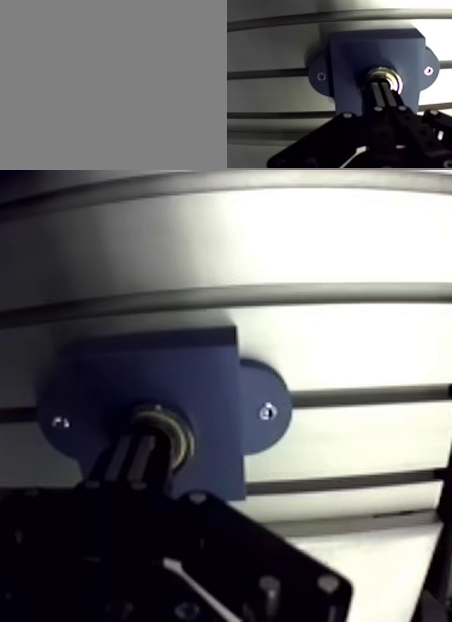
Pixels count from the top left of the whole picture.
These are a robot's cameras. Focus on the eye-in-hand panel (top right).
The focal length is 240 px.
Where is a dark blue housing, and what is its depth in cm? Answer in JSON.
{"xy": [376, 52], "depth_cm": 18.1}
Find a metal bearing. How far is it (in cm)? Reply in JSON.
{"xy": [395, 79], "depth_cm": 18.2}
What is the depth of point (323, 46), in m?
0.203
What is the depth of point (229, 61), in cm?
21.3
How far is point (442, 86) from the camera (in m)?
0.223
